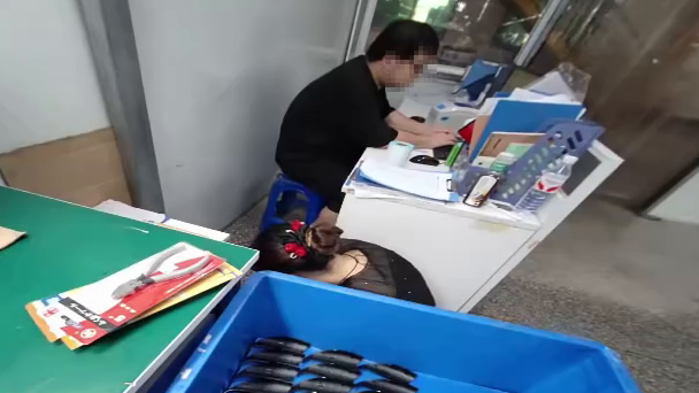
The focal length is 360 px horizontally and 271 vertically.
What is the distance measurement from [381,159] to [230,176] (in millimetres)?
983

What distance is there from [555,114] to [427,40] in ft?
2.239

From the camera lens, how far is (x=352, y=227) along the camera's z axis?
121.0 cm

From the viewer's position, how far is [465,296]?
1.263 metres

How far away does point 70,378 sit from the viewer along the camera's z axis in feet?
0.830

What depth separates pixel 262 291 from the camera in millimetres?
538

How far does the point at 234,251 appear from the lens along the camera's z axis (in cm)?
50.6

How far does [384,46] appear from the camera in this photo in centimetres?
164.5

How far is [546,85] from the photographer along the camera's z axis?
52.78 inches

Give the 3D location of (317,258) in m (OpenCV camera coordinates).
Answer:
(-0.068, 0.177, 0.762)

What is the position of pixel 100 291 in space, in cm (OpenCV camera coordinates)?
(-26.6, 12.8, 33.3)

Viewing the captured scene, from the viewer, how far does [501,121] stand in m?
1.213

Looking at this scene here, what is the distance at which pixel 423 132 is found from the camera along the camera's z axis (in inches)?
75.50

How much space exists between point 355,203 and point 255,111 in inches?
48.01

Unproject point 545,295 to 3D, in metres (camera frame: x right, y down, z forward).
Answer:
(1.124, 0.770, 2.152)
